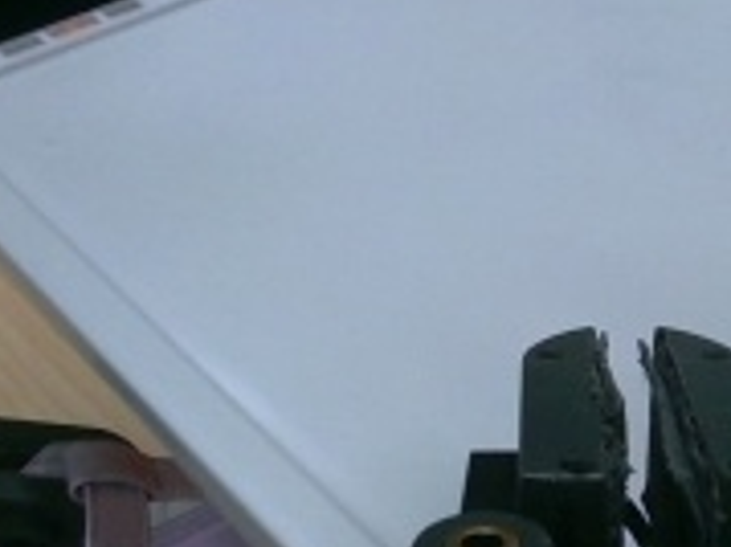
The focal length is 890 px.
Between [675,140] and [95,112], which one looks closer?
[675,140]

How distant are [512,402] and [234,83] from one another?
117 millimetres

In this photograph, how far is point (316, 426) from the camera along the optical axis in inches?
5.49

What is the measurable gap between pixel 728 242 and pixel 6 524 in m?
0.190

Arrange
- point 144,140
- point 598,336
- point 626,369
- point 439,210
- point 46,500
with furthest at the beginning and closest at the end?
1. point 46,500
2. point 144,140
3. point 439,210
4. point 626,369
5. point 598,336

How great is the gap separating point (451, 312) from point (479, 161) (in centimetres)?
4.5

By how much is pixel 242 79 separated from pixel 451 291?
90mm

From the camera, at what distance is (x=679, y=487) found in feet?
0.257

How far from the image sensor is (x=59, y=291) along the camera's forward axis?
0.171 m

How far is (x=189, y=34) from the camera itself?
239 millimetres

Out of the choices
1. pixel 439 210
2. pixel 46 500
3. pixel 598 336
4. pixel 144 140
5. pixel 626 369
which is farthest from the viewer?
pixel 46 500

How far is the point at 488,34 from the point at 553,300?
97 mm

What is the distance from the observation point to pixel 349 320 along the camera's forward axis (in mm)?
156

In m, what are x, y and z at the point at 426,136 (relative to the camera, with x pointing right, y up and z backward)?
(0.014, 0.029, -0.195)

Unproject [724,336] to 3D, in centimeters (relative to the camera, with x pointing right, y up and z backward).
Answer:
(6.0, -1.0, -14.0)

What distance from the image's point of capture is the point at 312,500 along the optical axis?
128 millimetres

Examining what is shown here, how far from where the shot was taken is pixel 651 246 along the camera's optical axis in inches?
6.26

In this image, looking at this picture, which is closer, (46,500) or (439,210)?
(439,210)

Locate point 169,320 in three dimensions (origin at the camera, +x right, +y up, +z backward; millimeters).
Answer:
(-33, -9, -162)

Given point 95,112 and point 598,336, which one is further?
point 95,112

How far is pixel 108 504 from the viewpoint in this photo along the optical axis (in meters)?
0.243

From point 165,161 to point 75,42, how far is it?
6.0 cm

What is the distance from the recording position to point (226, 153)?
0.654 feet
